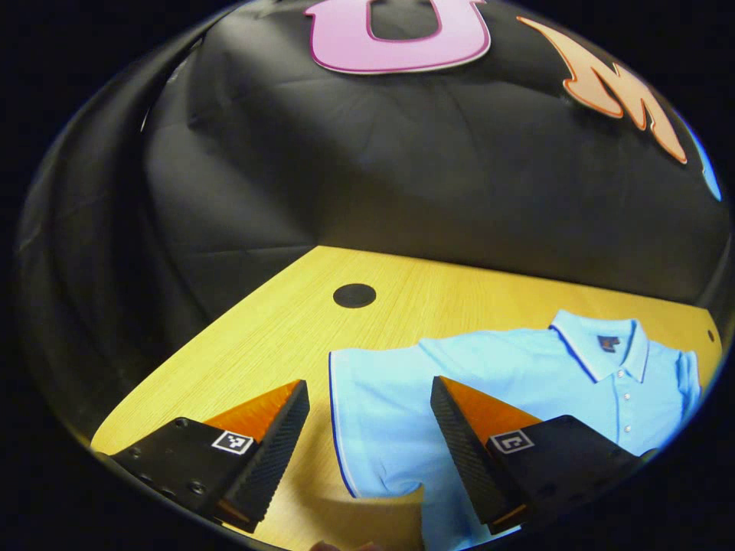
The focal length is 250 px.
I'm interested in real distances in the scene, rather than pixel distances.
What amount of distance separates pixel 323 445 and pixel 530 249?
349 mm

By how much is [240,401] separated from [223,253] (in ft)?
1.193

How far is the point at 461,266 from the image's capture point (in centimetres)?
34.1

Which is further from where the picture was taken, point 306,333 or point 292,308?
point 292,308

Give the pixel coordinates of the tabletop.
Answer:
[419, 307]

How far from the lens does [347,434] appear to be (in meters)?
0.131

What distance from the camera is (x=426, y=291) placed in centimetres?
29.7

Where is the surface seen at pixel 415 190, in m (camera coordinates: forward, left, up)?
(0.298, -0.062, 0.126)

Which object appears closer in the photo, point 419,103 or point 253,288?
point 419,103

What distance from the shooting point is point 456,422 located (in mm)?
90

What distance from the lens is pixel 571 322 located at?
19.7 centimetres

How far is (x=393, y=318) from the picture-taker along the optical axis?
0.835ft

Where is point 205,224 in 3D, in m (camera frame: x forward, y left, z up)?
(0.398, 0.321, 0.115)

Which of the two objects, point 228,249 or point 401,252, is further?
point 228,249

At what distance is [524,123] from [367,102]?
0.655ft

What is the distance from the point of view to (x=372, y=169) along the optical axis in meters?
0.298

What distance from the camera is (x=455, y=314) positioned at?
0.256 metres
